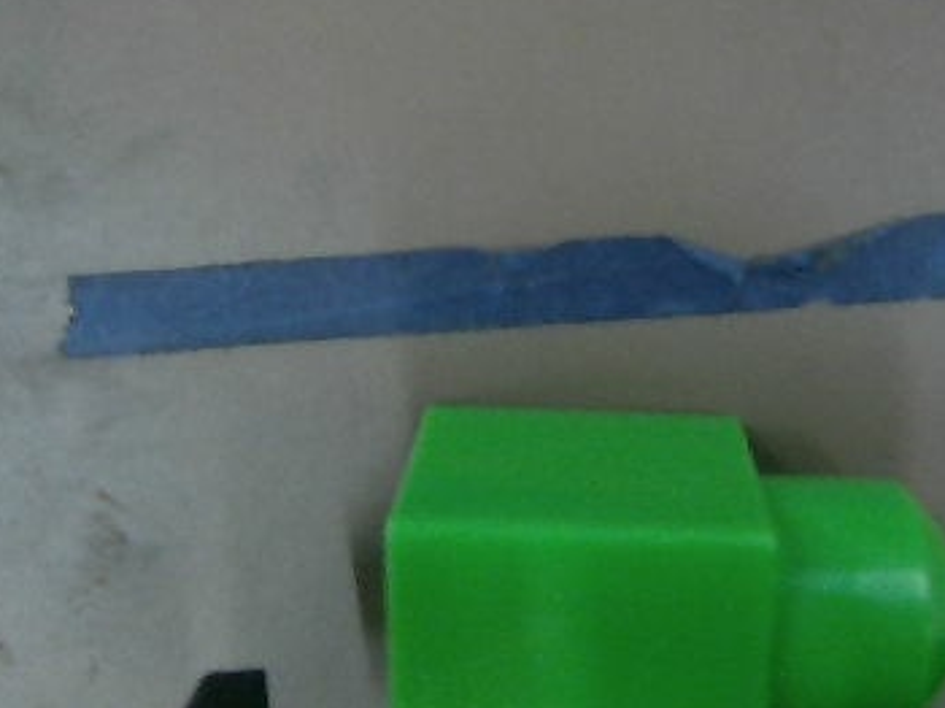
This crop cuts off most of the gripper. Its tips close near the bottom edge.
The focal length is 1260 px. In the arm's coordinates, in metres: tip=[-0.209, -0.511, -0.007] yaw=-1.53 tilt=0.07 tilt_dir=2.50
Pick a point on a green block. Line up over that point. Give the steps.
Green block: at (625, 660)
Spot straight below the gripper: (640, 695)
Gap right in the image ~ -0.002 m
Gap up in the image ~ 0.024 m
Image right, in the arm's axes = (cos(yaw), sin(yaw)) = (cos(-1.53), sin(-1.53)) = (0.041, -0.999)
Image up, in the arm's axes = (-sin(yaw), cos(yaw)) = (0.999, 0.041)
Move = gap right * image right + gap up * image up = -0.002 * (0.041, -0.999) + 0.024 * (0.999, 0.041) = (0.024, 0.003) m
Target = tip + move = (-0.209, -0.511) + (0.024, 0.003) = (-0.185, -0.508) m
Distance to move = sqrt(0.024**2 + 0.003**2) = 0.024 m
Lined up already (within 0.02 m)? 0.024 >= 0.02, so no
